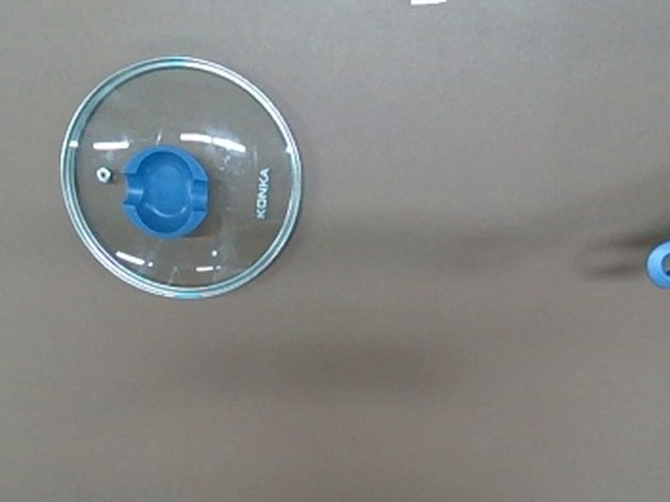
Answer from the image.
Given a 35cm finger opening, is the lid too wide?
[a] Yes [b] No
b
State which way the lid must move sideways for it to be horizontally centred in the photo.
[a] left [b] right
b
